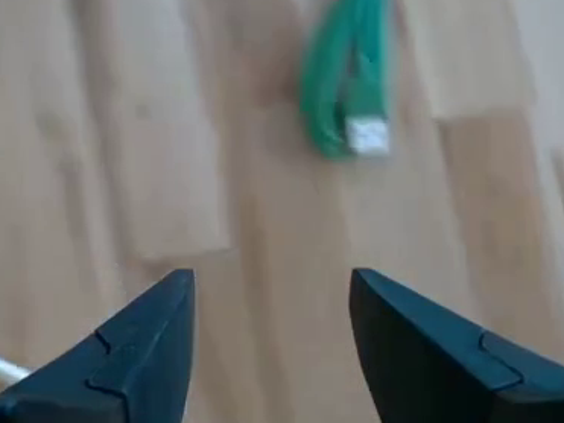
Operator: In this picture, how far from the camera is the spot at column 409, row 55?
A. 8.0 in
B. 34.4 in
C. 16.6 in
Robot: A
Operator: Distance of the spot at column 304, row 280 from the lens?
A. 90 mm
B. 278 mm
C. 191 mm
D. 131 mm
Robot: C
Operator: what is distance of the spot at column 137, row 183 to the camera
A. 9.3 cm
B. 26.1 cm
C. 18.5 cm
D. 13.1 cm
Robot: C
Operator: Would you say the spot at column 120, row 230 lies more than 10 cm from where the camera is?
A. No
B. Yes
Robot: B
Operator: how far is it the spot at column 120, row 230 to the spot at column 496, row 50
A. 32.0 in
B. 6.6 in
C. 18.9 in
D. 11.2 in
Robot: B
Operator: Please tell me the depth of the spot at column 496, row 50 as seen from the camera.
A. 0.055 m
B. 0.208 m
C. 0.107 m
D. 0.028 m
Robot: B
